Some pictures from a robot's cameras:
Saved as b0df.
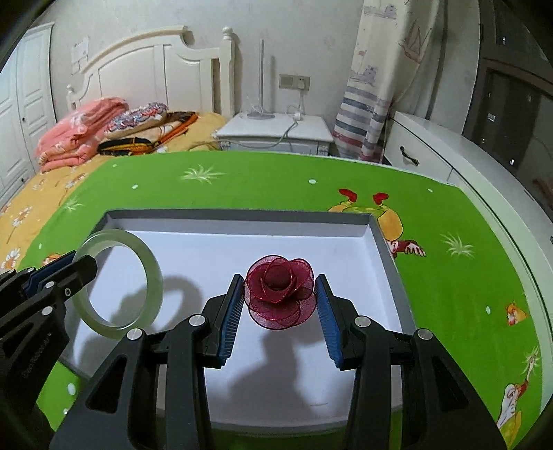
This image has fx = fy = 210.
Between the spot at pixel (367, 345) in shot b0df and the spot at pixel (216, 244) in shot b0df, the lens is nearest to the spot at pixel (367, 345) in shot b0df.
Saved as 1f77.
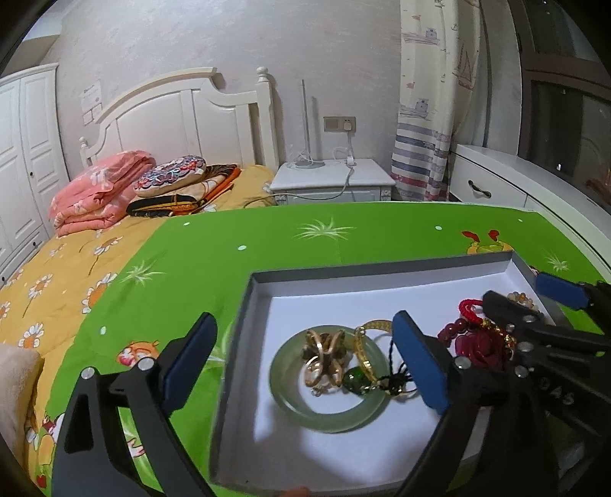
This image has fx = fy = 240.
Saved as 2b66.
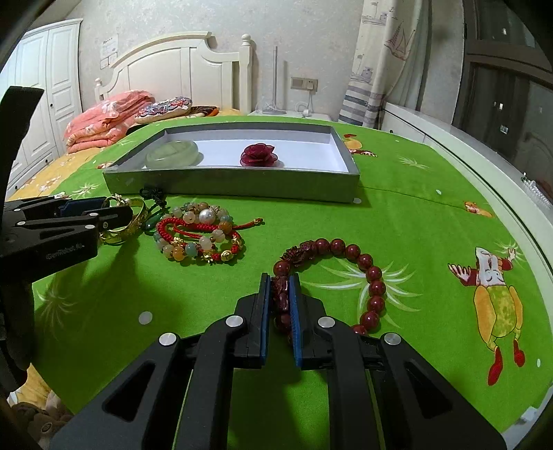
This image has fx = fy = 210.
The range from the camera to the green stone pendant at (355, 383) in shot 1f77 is 5 inches.
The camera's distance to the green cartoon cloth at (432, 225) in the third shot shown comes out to 7 inches.
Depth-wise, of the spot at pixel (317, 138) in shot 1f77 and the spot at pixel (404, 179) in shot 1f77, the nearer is the spot at pixel (404, 179) in shot 1f77.
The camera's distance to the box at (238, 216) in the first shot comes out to 8 inches.
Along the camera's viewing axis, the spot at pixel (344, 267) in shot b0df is 7 inches out.
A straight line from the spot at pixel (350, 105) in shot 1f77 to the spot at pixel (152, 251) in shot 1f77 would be 47 inches long.
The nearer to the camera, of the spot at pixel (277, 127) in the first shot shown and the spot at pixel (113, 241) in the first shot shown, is the spot at pixel (113, 241) in the first shot shown.
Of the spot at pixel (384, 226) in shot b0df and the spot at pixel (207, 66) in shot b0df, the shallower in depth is the spot at pixel (384, 226) in shot b0df.
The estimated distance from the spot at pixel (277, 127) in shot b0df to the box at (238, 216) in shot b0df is 34 inches.
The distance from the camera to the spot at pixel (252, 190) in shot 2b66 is 8 inches.
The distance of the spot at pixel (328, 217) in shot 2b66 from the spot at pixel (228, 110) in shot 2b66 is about 54 inches.
